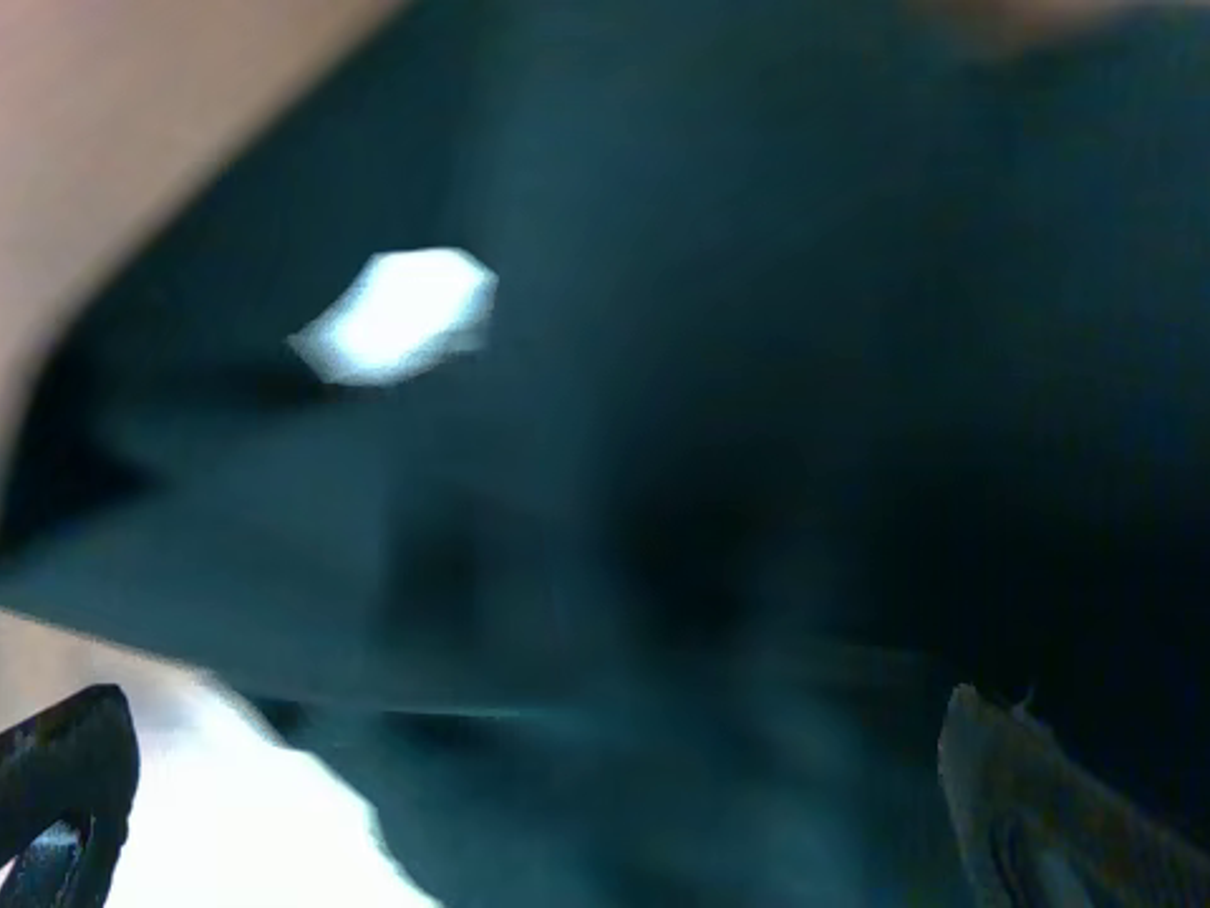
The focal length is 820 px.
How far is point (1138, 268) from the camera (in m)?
0.158
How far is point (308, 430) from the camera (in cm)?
22.3
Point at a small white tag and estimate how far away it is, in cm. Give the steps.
Location: (407, 316)
Edge pixels: (371, 260), (419, 371)
Span in the image = √((419 − 371)² + (371 − 260)²) = 121 px
Real span ≈ 3.3 cm
Depth = focal length × real span ÷ span in the image = 820 × 3.3 ÷ 121 = 22.4 cm
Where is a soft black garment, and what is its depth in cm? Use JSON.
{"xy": [901, 392], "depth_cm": 17.4}
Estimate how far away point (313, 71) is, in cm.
21.6
